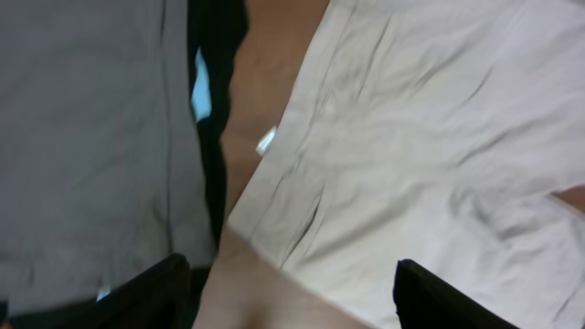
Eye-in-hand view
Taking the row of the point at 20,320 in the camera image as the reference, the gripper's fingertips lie above it.
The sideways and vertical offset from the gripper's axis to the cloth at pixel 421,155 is 0.19 m to the right and 0.11 m down.
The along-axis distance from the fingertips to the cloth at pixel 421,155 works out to 0.34 m.
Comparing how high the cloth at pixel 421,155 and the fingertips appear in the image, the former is higher.
